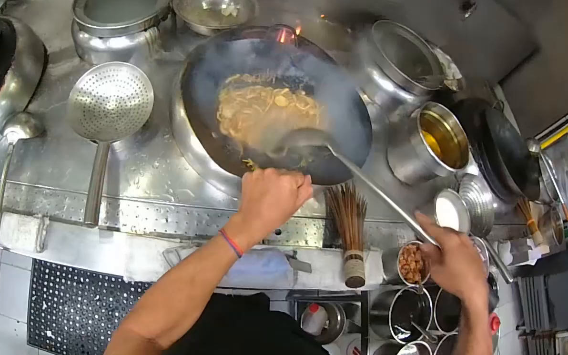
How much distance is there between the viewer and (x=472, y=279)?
1.050 feet

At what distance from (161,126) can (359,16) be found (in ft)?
3.10

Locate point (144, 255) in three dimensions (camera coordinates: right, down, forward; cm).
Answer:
(-29.2, 16.6, 55.6)

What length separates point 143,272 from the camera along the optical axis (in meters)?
0.54

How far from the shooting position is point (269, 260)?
23.79 inches

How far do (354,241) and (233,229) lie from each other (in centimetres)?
36.6

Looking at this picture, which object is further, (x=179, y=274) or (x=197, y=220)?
(x=197, y=220)

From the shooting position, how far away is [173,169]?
703 mm

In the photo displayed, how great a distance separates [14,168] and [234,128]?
63.2cm

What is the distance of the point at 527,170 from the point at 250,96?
1.24 m

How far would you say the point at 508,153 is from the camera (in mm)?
1002

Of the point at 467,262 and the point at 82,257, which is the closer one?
the point at 467,262

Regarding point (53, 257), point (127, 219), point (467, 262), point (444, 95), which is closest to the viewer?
point (467, 262)

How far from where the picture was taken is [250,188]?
0.44 meters

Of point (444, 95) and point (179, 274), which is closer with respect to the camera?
point (179, 274)

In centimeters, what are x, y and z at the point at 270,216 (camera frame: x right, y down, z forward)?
(-2.0, 5.6, 42.2)

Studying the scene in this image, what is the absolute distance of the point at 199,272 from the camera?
1.220 feet

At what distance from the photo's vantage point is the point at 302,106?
71.1 centimetres

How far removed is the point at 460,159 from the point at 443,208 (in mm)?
172

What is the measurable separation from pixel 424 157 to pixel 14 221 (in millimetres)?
1079

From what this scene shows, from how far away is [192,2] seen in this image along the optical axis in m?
0.87

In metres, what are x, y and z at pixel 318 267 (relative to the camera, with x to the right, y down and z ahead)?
(0.082, 0.205, 0.652)

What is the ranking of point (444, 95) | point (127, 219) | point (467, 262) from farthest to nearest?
point (444, 95) → point (127, 219) → point (467, 262)
